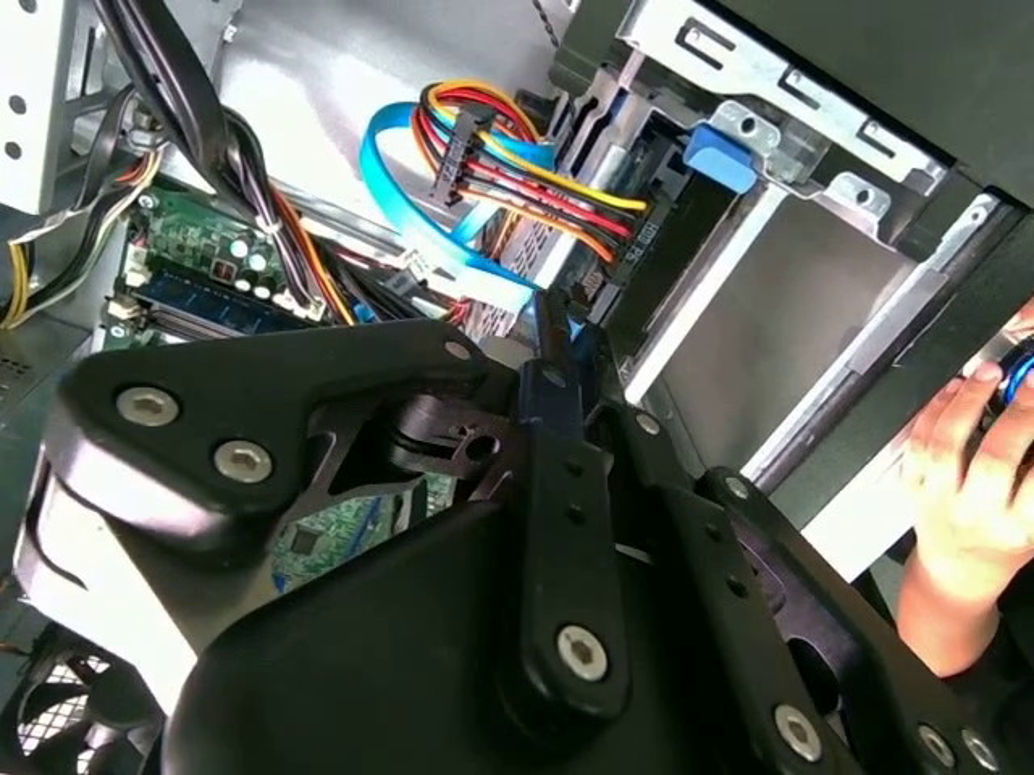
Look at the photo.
how long is the blue block seen at 713,154 actually, not in the image

~1.8 centimetres.

open gripper how much for the blue block seen at 713,154?

~1.0 centimetres.

